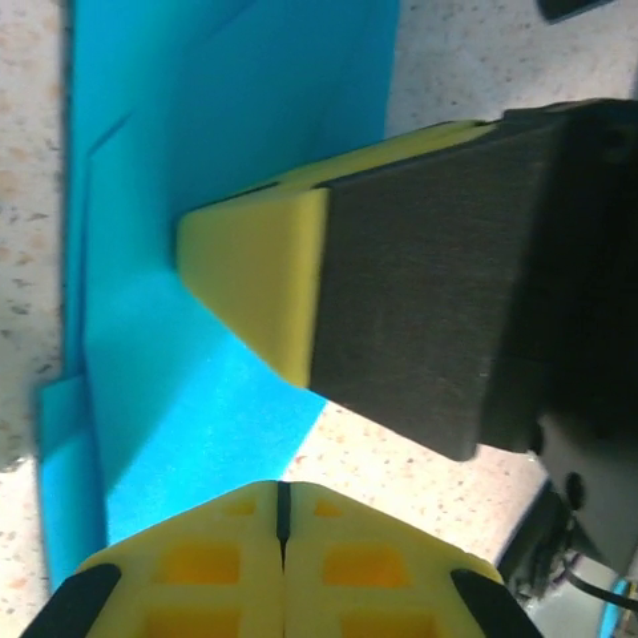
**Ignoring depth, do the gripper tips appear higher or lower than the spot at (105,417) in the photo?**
lower

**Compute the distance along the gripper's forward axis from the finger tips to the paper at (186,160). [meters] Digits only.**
0.043

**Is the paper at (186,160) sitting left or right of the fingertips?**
left

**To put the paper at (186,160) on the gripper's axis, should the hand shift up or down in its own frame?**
up

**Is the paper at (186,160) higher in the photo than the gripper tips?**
yes

